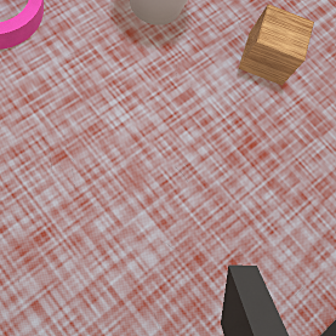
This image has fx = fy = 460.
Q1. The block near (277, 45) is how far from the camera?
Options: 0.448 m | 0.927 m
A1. 0.448 m

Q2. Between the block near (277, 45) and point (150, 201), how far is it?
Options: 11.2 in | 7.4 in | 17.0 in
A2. 7.4 in

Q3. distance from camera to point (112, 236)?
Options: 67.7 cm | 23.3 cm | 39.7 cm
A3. 39.7 cm

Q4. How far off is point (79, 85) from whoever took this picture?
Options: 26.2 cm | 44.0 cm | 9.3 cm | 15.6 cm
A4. 44.0 cm

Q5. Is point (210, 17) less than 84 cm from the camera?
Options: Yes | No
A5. Yes

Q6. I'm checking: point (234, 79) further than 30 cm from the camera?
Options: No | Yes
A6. Yes

